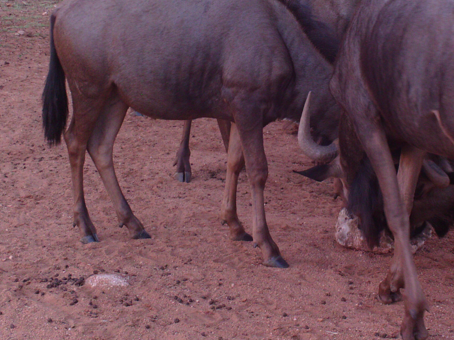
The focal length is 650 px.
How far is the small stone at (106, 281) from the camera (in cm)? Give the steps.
Opposite edges: (85, 281), (127, 279)
True size ~ 24.6 cm
Size in pixels = sqrt((127 - 85)**2 + (281 - 279)**2) = 42 px
Distance = focal length * true size / size in pixels = 650 * 24.6 / 42 = 380.7 cm
